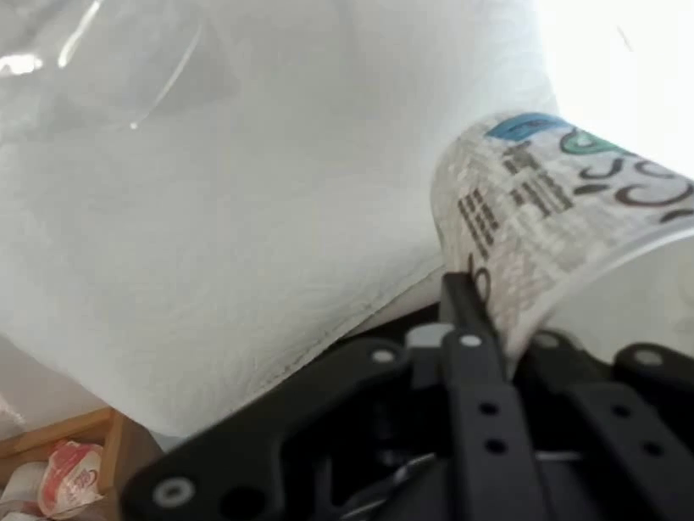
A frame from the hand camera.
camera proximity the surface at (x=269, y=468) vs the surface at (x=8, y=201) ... surface at (x=269, y=468)
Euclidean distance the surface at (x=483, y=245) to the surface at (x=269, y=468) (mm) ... 93
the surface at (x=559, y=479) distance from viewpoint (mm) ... 91
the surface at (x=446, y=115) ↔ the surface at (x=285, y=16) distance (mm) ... 77
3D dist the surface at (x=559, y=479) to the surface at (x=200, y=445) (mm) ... 54
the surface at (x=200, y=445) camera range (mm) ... 96
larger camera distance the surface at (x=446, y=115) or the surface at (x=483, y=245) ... surface at (x=446, y=115)
